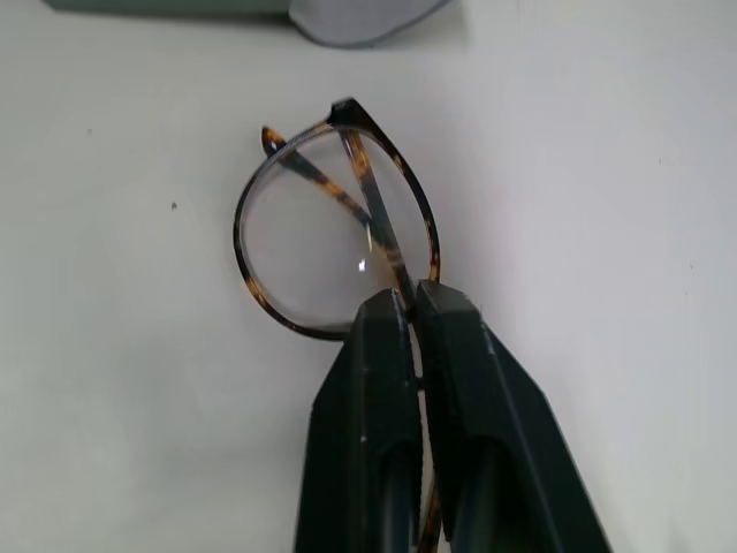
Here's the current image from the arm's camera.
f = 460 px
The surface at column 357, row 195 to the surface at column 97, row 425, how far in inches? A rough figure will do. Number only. 3
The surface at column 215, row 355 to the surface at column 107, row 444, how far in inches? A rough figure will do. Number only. 1
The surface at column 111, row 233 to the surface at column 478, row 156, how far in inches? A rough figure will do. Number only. 4
